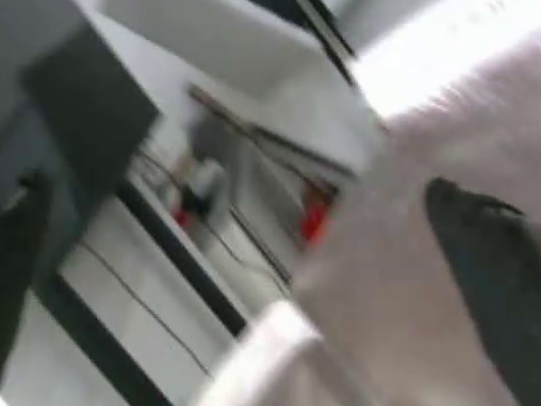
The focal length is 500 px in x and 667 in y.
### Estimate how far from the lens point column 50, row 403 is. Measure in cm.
92.1cm

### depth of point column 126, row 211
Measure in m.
1.463m

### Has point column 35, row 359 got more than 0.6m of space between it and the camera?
Yes

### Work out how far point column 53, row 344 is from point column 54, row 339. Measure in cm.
1.1cm

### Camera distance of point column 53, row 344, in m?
1.015m

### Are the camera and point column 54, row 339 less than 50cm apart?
No

